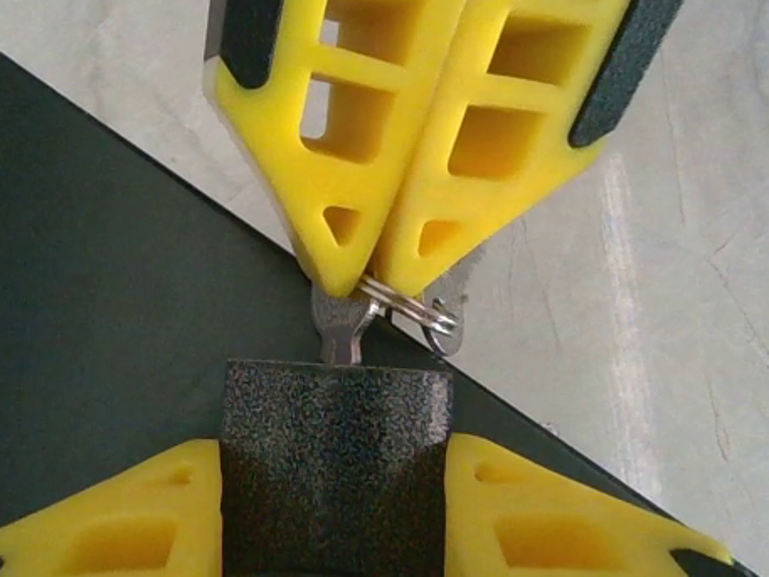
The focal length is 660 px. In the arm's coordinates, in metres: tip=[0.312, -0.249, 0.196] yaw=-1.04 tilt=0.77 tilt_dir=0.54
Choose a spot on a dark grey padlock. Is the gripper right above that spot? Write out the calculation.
Dark grey padlock: at (335, 473)
Going straight down, the gripper lands at: (334, 482)
Error right in the picture ≈ 0.001 m
Error up in the picture ≈ 0.002 m
Picture right, in the arm's axes = (cos(yaw), sin(yaw)) = (cos(-1.04), sin(-1.04)) = (0.506, -0.862)
Picture up, in the arm's axes = (-sin(yaw), cos(yaw)) = (0.862, 0.506)
Move = error right · picture right + error up · picture up = 0.001 · (0.506, -0.862) + 0.002 · (0.862, 0.506) = (0.002, 0.000) m
Target = tip + move = (0.312, -0.249) + (0.002, 0.000) = (0.314, -0.249) m
Length of the move = √(0.002² + 0.000²) = 0.002 m
Lined up (within 0.02 m)? 0.002 < 0.02, so yes
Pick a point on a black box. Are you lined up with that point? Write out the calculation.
Black box: at (2, 300)
Going straight down, the gripper lands at: (334, 482)
Error right in the picture ≈ -0.052 m
Error up in the picture ≈ 0.027 m
Picture right, in the arm's axes = (cos(yaw), sin(yaw)) = (cos(-1.04), sin(-1.04)) = (0.506, -0.862)
Picture up, in the arm's axes = (-sin(yaw), cos(yaw)) = (0.862, 0.506)
Move = error right · picture right + error up · picture up = -0.052 · (0.506, -0.862) + 0.027 · (0.862, 0.506) = (-0.003, 0.058) m
Target = tip + move = (0.312, -0.249) + (-0.003, 0.058) = (0.309, -0.191) m
Length of the move = √((-0.003)² + 0.058²) = 0.058 m
Lined up (within 0.02 m)? 0.058 ≥ 0.02, so no
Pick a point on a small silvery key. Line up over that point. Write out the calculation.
Small silvery key: at (339, 322)
Going straight down, the gripper lands at: (334, 482)
Error right in the picture ≈ 0.002 m
Error up in the picture ≈ 0.022 m
Picture right, in the arm's axes = (cos(yaw), sin(yaw)) = (cos(-1.04), sin(-1.04)) = (0.506, -0.862)
Picture up, in the arm's axes = (-sin(yaw), cos(yaw)) = (0.862, 0.506)
Move = error right · picture right + error up · picture up = 0.002 · (0.506, -0.862) + 0.022 · (0.862, 0.506) = (0.020, 0.009) m
Target = tip + move = (0.312, -0.249) + (0.020, 0.009) = (0.332, -0.240) m
Length of the move = √(0.020² + 0.009²) = 0.022 m
Lined up to begin with (within 0.02 m)? 0.022 ≥ 0.02, so no
